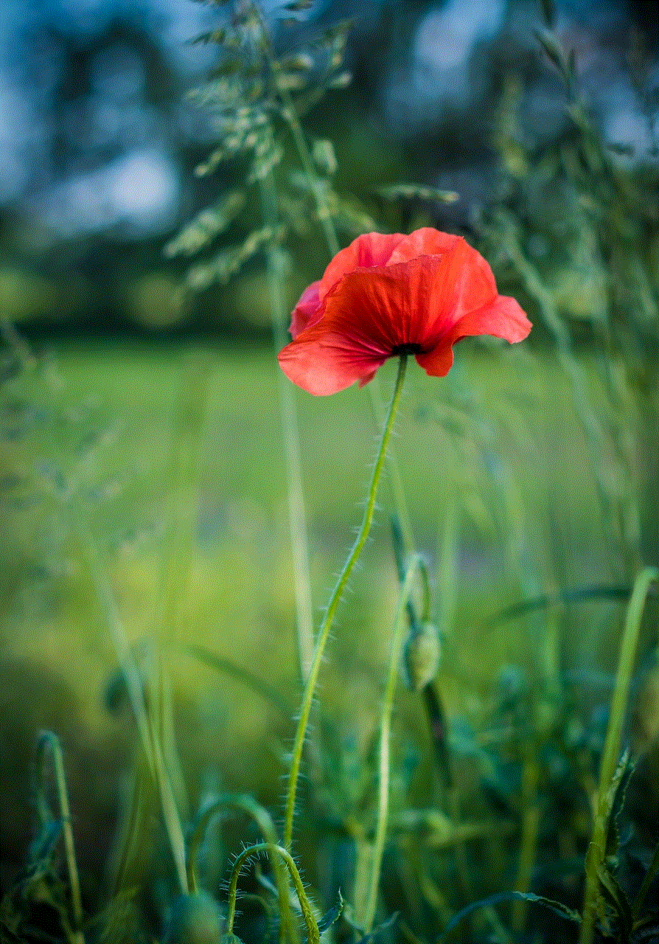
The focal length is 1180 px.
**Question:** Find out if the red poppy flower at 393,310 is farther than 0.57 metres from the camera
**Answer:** No.

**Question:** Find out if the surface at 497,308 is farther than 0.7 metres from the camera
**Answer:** No.

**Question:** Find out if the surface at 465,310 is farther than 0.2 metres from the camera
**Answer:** Yes.

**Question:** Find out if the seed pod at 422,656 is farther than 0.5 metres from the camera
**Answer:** No.

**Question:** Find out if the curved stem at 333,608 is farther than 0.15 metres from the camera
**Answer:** Yes.

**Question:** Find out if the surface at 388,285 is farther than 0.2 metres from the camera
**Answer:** Yes.

